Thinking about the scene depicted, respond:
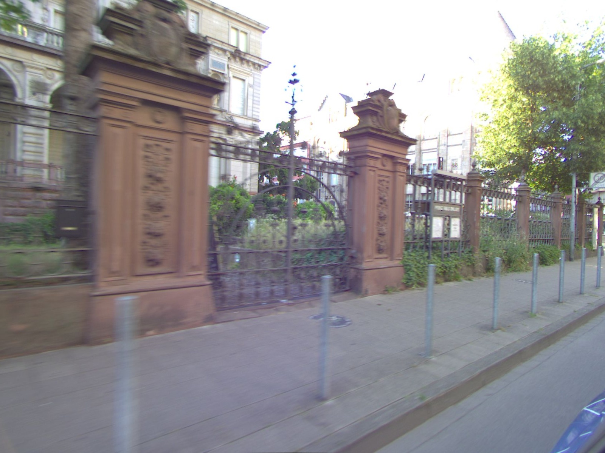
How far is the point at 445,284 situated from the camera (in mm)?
7836

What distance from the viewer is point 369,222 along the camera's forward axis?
6630 millimetres

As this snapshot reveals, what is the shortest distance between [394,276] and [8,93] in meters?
6.10

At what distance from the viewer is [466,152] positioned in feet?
153

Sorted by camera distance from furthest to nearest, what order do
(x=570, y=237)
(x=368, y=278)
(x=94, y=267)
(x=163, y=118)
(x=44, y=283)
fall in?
(x=570, y=237), (x=368, y=278), (x=163, y=118), (x=94, y=267), (x=44, y=283)

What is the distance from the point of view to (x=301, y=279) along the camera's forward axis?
289 inches

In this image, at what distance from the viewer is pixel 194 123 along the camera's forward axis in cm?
440

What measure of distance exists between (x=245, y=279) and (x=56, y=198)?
423cm

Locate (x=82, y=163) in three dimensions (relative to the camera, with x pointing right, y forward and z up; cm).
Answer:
(-257, 432, 71)

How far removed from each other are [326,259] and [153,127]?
13.1 feet

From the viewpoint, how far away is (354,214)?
674 centimetres

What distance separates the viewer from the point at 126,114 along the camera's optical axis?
3.89 m

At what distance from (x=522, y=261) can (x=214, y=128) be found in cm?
983

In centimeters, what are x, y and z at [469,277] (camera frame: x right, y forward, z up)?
(383, 873, -113)

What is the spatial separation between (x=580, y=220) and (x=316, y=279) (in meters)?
14.3

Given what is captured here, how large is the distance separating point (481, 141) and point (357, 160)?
12180mm

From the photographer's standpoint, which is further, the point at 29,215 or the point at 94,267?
the point at 94,267

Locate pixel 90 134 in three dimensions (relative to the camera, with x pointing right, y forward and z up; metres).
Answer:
(-2.34, 4.07, 0.97)

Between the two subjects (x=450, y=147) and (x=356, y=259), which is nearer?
(x=356, y=259)

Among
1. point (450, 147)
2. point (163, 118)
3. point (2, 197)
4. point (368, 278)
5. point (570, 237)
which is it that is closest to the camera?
point (2, 197)

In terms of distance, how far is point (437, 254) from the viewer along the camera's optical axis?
26.8 feet

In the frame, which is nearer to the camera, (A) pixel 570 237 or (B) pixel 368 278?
(B) pixel 368 278

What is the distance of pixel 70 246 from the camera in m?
3.70
